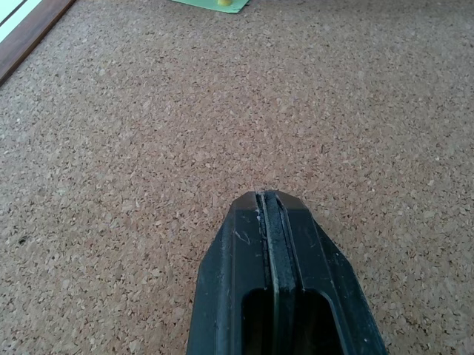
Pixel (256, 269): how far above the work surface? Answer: around 35mm
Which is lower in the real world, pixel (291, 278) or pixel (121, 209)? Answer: pixel (121, 209)
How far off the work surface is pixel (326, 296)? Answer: around 37mm
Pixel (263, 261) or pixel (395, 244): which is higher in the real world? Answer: pixel (263, 261)
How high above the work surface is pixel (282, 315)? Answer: around 32mm
